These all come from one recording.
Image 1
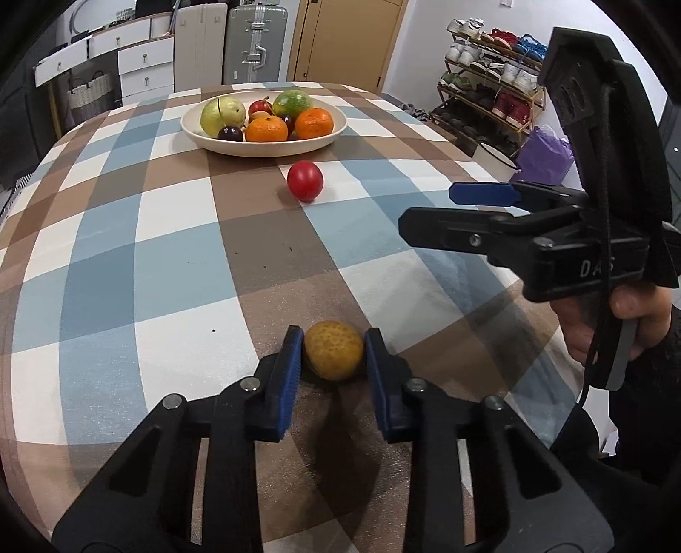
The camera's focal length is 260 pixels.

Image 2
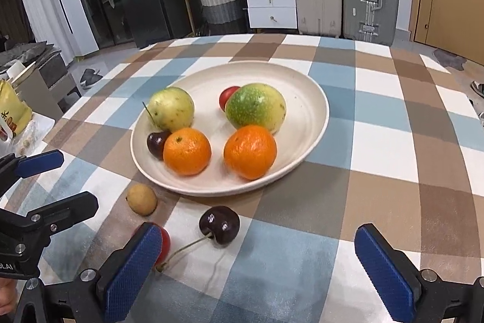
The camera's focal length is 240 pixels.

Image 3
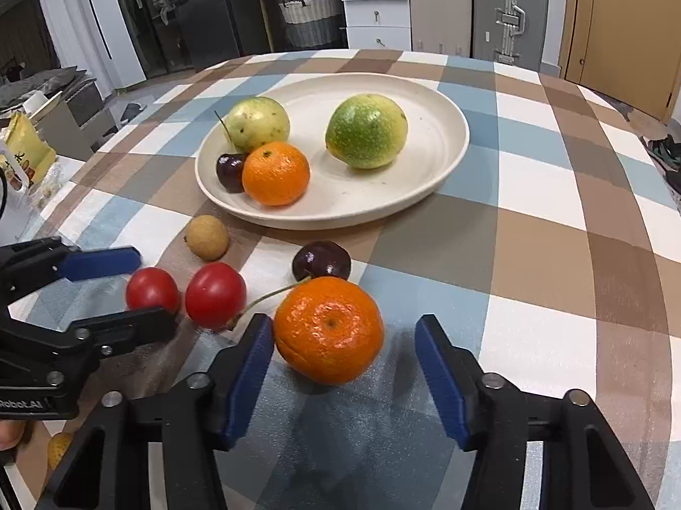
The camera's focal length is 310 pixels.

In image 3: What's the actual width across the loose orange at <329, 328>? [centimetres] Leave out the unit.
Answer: 4.8
